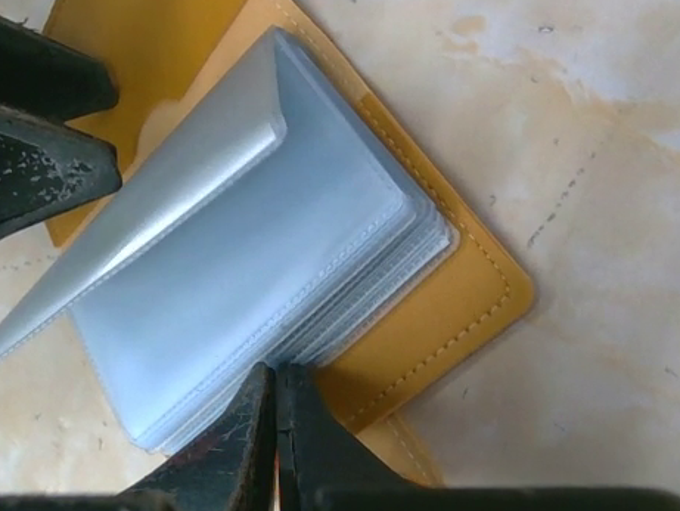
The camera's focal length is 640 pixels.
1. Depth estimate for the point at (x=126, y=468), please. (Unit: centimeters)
18.4 centimeters.
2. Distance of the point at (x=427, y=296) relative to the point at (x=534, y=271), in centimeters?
2.3 centimeters.
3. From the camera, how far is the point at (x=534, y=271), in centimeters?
13.1 centimeters.
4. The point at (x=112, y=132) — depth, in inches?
7.4 inches.
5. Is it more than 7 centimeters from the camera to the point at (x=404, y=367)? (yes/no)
Yes.
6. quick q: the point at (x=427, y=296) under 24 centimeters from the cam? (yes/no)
Yes.
